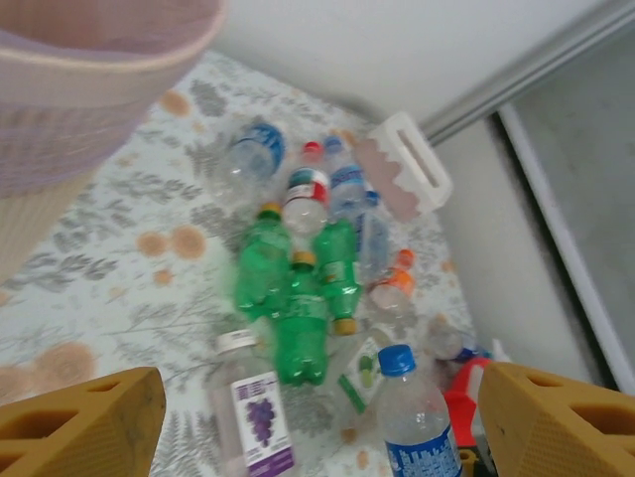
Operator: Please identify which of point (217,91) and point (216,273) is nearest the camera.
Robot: Point (216,273)
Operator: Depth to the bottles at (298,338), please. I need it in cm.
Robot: 43.9 centimetres
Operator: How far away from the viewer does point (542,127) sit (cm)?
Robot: 84.8 centimetres
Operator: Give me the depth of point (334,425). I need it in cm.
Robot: 48.2 centimetres
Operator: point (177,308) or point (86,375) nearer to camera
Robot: Point (86,375)
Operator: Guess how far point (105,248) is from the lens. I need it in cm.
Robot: 38.0 centimetres
